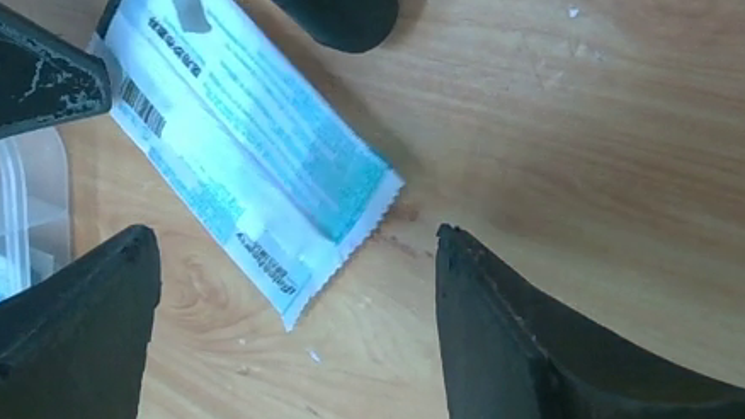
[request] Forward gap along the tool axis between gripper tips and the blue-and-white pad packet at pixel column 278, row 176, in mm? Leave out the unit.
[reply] 30
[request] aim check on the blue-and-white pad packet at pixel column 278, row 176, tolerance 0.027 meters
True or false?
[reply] True.
